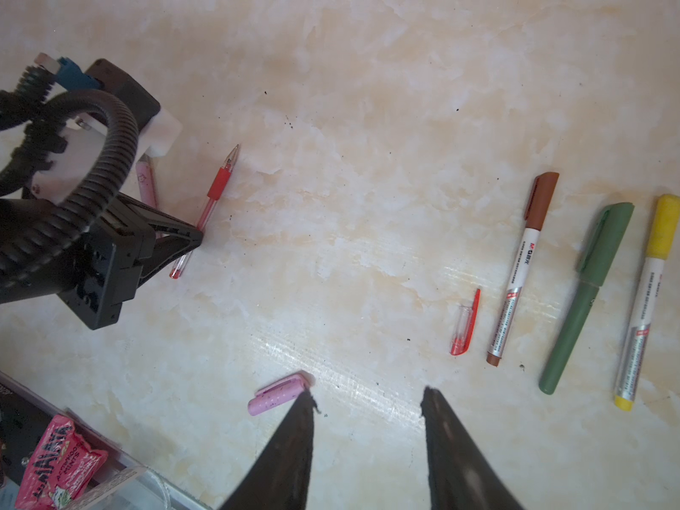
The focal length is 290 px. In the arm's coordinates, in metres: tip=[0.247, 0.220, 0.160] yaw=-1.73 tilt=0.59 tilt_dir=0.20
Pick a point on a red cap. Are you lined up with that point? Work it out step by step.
Red cap: pixel (466, 324)
Going straight down, the gripper lands at: (405, 321)
Offset right in the image ≈ 0.048 m
Offset up in the image ≈ 0.000 m
Image right, in the arm's axes = (cos(yaw), sin(yaw)) = (cos(-1.73), sin(-1.73)) = (-0.159, -0.987)
Image up, in the arm's axes = (-sin(yaw), cos(yaw)) = (0.987, -0.159)
Move = offset right · image right + offset up · image up = 0.048 · (-0.159, -0.987) + 0.000 · (0.987, -0.159) = (-0.008, -0.047) m
New position = tip + move = (0.247, 0.220) + (-0.008, -0.047) = (0.239, 0.173) m
Length of the move = √((-0.008)² + (-0.047)²) = 0.048 m
Lined up (within 0.02 m)? 0.048 ≥ 0.02, so no
